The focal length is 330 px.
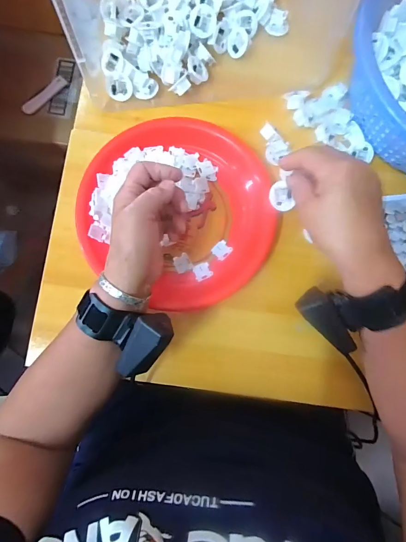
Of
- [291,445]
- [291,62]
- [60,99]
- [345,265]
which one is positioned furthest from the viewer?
[60,99]

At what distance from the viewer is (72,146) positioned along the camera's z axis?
1.363 ft

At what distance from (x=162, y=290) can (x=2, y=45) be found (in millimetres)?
752

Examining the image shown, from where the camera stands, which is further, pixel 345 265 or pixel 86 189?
pixel 86 189

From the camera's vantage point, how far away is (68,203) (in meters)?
0.407

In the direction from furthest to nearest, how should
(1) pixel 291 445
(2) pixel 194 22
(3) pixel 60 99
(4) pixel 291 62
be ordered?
(3) pixel 60 99
(4) pixel 291 62
(2) pixel 194 22
(1) pixel 291 445

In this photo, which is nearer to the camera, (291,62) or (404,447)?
(404,447)

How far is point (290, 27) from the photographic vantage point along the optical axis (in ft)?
1.459

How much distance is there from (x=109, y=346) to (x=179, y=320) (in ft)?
0.300

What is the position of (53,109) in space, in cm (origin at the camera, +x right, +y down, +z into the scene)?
(-28.7, -31.1, 62.9)

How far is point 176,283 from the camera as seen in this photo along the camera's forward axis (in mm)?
394

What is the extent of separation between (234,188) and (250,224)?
0.168 feet

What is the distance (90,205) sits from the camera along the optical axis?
38.2 centimetres

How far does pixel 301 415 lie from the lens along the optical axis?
0.382m

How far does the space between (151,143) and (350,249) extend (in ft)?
0.878

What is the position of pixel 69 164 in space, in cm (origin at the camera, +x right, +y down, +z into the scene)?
(-16.7, -13.3, 40.9)

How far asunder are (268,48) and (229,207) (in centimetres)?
23.5

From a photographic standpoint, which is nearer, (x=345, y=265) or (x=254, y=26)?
(x=345, y=265)

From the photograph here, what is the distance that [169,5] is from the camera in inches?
16.10

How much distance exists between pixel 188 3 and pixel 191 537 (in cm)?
54.5

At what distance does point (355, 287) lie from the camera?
29.5 centimetres

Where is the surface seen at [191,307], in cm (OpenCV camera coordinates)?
(-1.4, 4.4, 39.1)

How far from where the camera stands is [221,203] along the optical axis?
1.348 feet
